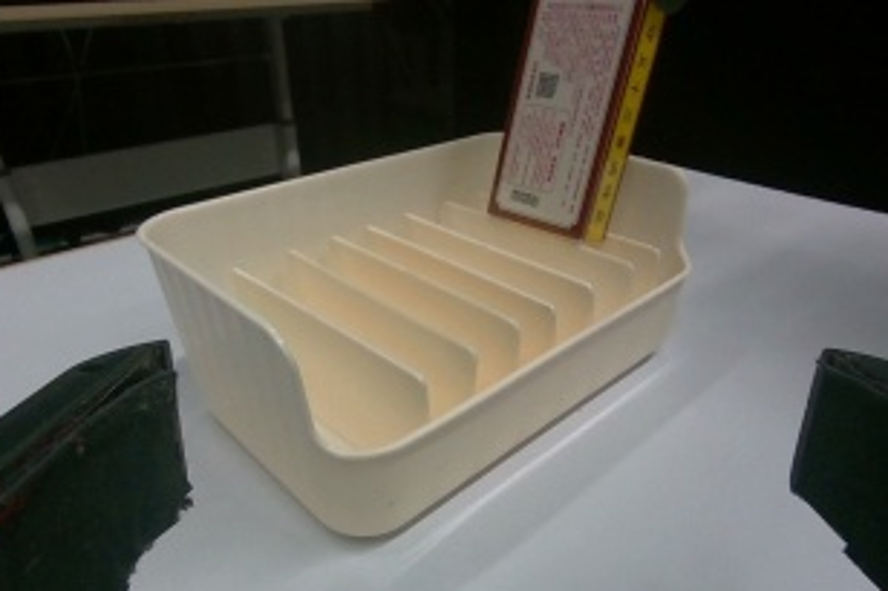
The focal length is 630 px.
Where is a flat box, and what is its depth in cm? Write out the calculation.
Position in the image: (569, 108)
Edge pixels: (516, 87), (635, 122)
Apparent size = sqrt((635 - 516)^2 + (122 - 87)^2) = 124 px
True size ≈ 6.3 cm
Depth = focal length * true size / apparent size = 630 * 6.3 / 124 = 32.0 cm
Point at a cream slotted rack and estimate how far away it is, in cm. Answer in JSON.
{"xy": [255, 237], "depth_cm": 28.8}
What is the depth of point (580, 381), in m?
0.28
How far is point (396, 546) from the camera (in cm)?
22.9
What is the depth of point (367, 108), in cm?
200.1
